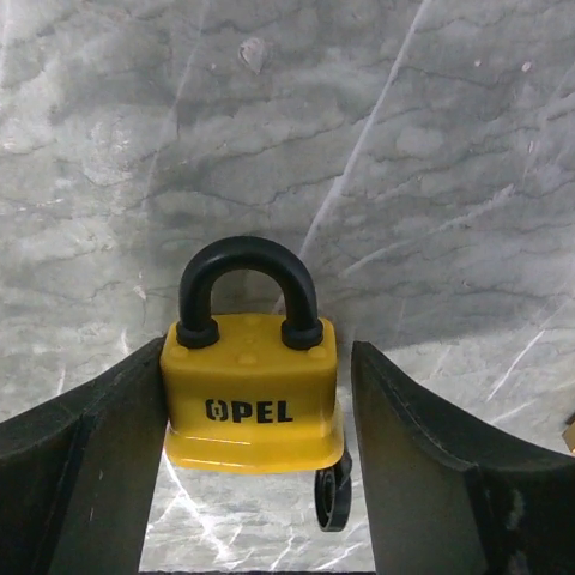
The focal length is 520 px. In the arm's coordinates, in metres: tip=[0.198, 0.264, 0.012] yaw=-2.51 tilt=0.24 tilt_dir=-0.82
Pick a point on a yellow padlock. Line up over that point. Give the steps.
Yellow padlock: pixel (248, 364)
Going straight down, the gripper lands at: (261, 350)
Error right in the image ≈ -0.002 m
Error up in the image ≈ 0.015 m, ignoring height (the point only appears below the landing spot because of the viewpoint)
Image right, in the arm's axes = (cos(yaw), sin(yaw)) = (cos(-2.51), sin(-2.51)) = (-0.807, -0.590)
Image up, in the arm's axes = (-sin(yaw), cos(yaw)) = (0.590, -0.807)
Move = error right × image right + error up × image up = -0.002 × (-0.807, -0.590) + 0.015 × (0.590, -0.807) = (0.010, -0.011) m
New position = tip + move = (0.198, 0.264) + (0.010, -0.011) = (0.208, 0.253) m
Distance to move = √(0.010² + (-0.011)²) = 0.015 m
Lined up to begin with (within 0.02 m)? 0.015 < 0.02, so yes
